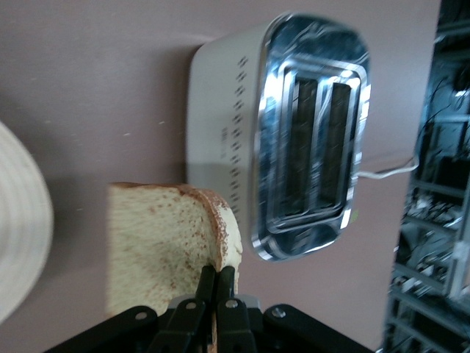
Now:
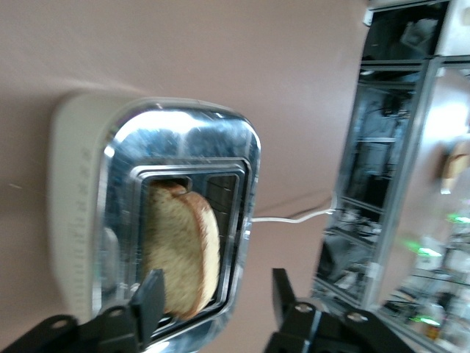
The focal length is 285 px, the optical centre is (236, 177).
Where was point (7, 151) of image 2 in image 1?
[157, 93]
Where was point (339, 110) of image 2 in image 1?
[417, 65]
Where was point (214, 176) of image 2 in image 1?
[336, 82]
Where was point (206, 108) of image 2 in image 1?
[331, 20]
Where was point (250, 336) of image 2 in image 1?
[339, 294]
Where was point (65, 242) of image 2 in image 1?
[212, 152]
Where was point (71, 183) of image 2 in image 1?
[221, 98]
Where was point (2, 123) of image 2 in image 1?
[155, 71]
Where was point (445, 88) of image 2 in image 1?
out of view
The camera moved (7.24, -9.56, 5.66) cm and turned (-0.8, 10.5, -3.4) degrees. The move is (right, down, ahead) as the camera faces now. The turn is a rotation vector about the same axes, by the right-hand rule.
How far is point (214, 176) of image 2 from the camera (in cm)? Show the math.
In image 1: (336, 82)
Lens distortion: small
Without the rotation = (336, 82) rotated by (0.8, -10.5, 3.4) degrees = (286, 86)
Disparity in y = 86 − 176 = -90 px
Pixels from centre = 86 − 177 = -91 px
Depth = (focal length × move down − pixels from centre × move ahead) / disparity = (285 × (-9.56) − (-91) × 5.66) / (-90) = (-2724.6 − (-515.06)) / (-90) = -2209.54 / (-90) = 24.6 cm
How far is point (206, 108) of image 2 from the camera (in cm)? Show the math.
In image 1: (331, 20)
Lens distortion: small
Without the rotation = (331, 20) rotated by (0.8, -10.5, 3.4) degrees = (285, 26)
Disparity in y = 26 − 108 = -82 px
Pixels from centre = 26 − 177 = -151 px
Depth = (focal length × move down − pixels from centre × move ahead) / disparity = (285 × (-9.56) − (-151) × 5.66) / (-82) = (-2724.6 − (-854.66)) / (-82) = -1869.94 / (-82) = 22.8 cm
